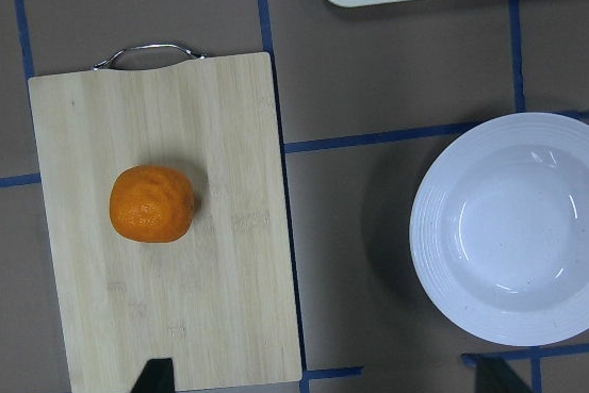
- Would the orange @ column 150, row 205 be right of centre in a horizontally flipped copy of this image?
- yes
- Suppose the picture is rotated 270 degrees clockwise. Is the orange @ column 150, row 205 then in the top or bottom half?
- bottom
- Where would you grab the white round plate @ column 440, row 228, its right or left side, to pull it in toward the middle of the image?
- left
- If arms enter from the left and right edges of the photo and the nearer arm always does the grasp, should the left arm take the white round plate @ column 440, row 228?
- no
